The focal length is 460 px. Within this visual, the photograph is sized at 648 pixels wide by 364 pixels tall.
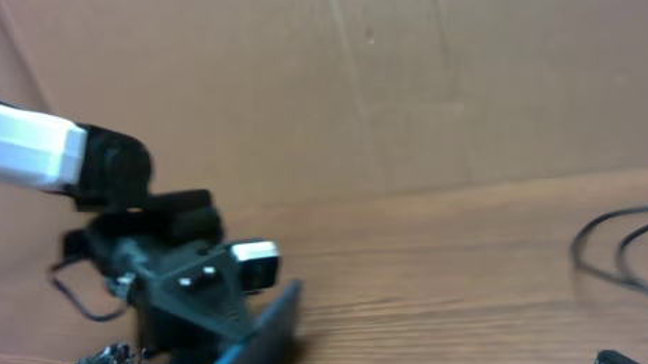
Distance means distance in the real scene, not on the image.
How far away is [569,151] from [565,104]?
0.060 meters

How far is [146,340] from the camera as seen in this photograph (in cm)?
38.8

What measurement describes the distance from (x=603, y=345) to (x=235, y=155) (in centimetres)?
63.1

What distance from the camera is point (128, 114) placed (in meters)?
0.880

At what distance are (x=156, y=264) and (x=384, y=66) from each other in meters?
0.401

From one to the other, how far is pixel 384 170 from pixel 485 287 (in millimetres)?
305

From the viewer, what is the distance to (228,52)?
726 millimetres

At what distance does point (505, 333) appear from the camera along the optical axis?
34.5 centimetres

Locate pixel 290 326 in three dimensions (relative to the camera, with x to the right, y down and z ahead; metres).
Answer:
(-0.028, 0.126, 0.396)

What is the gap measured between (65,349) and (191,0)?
0.511 metres

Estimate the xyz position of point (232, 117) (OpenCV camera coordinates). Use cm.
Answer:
(-14.7, -10.5, 77.3)

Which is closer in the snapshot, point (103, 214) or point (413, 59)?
point (103, 214)

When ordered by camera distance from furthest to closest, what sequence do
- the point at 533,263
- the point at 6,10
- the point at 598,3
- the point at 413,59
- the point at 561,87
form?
the point at 6,10
the point at 413,59
the point at 561,87
the point at 598,3
the point at 533,263

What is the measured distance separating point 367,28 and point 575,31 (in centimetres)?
25.5

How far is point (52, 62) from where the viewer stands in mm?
915

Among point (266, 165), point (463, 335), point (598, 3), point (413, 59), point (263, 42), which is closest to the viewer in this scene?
point (463, 335)

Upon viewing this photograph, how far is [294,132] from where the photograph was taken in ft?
2.392

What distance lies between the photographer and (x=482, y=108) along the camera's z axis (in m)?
0.581

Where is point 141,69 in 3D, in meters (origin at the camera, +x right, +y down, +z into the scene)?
(-0.309, -0.191, 0.822)

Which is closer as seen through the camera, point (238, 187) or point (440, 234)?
point (440, 234)

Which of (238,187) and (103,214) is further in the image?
(238,187)

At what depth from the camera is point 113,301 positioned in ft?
2.181

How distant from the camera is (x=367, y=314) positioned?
0.432 meters
